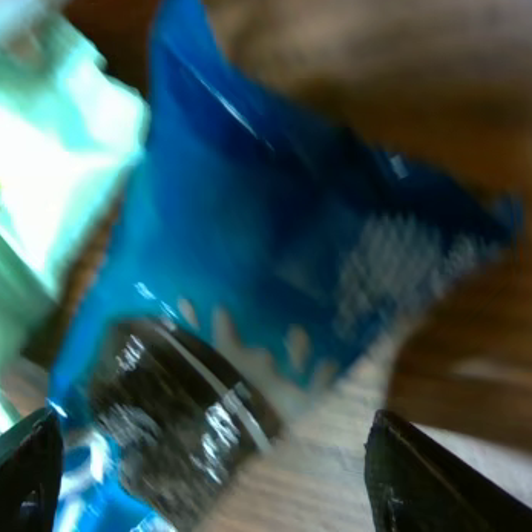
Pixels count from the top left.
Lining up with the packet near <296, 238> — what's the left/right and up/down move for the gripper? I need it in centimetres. Shift it 1.5 cm right and 3.8 cm up.
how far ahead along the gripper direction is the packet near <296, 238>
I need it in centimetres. I'd say 0.7 cm.
